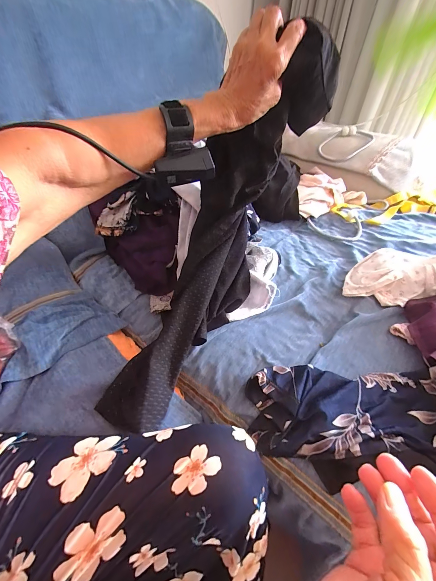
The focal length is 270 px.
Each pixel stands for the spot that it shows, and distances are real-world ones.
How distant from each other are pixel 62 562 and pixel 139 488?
0.088 meters

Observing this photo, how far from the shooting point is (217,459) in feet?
0.883

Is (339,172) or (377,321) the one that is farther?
(339,172)

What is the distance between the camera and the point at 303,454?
33.4cm

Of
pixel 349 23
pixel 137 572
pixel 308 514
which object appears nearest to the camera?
pixel 137 572

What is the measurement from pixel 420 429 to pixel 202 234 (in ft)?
1.343

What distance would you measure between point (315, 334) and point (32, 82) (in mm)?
782

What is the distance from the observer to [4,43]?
528 mm

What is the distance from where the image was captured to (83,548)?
24.8cm

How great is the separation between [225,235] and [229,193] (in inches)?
2.64

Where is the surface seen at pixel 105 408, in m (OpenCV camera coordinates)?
(-0.159, 0.167, 0.375)

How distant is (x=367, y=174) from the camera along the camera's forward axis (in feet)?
2.677

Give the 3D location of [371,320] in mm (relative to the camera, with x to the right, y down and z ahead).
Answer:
(280, 54, 485)

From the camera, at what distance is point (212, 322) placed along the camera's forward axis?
46.2 cm

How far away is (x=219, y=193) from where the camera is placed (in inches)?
16.83

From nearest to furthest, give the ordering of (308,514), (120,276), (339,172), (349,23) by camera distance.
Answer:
(308,514), (120,276), (339,172), (349,23)

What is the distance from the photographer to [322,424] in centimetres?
34.1

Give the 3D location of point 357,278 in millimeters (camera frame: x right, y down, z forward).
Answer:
(283, -25, 539)

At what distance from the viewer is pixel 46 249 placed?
55.9cm

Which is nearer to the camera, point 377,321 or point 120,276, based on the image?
point 377,321

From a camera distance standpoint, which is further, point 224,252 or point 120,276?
point 120,276

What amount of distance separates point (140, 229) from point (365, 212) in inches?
25.14

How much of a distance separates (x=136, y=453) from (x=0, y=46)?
30.63 inches
